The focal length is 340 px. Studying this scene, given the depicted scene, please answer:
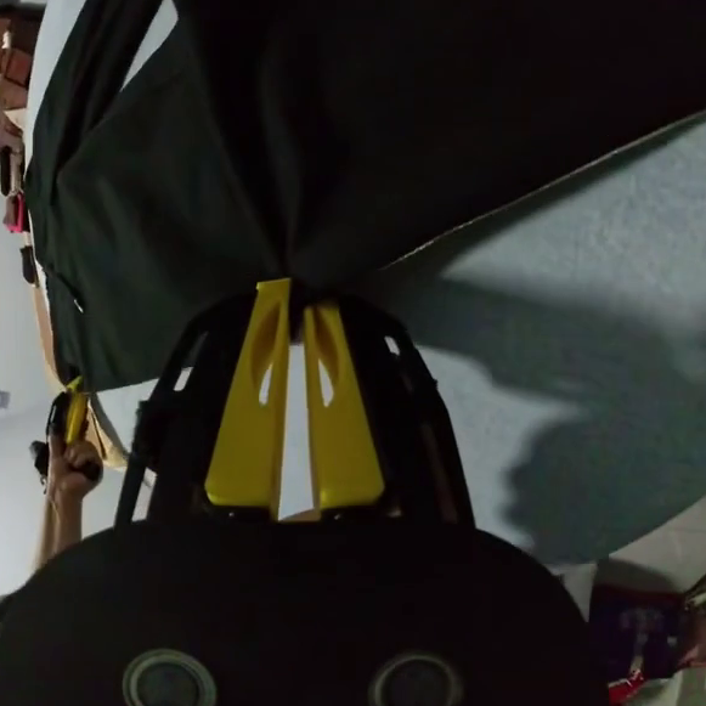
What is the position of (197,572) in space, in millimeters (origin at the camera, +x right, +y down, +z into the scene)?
(-23, 36, 45)

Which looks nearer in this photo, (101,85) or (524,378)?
(524,378)

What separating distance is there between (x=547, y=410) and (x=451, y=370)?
4.1 centimetres

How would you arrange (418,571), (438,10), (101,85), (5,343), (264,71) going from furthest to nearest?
(5,343)
(101,85)
(264,71)
(438,10)
(418,571)

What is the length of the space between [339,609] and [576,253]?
0.117 meters

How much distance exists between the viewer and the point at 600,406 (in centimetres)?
11.0

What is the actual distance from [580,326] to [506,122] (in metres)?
0.072

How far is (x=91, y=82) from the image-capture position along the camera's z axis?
0.676 feet

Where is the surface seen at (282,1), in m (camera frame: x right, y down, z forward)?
(-0.028, -0.168, 0.106)

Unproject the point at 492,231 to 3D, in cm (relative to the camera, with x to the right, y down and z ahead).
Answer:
(5.0, -4.1, 11.1)

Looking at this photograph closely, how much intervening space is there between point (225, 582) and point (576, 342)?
12.2cm

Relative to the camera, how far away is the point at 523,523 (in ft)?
0.462

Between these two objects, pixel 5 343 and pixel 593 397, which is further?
pixel 5 343

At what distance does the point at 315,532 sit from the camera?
2.09 inches

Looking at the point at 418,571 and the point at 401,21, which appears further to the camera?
the point at 401,21

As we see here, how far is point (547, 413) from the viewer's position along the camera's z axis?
4.79 inches

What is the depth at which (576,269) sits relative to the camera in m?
0.101

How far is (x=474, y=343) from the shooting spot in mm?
128

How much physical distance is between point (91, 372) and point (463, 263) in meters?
0.498

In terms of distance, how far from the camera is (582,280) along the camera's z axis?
0.332 ft

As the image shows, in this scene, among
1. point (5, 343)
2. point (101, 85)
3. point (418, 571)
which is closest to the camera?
point (418, 571)

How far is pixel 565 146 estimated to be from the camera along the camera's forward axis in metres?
0.085

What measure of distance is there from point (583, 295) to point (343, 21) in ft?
0.475
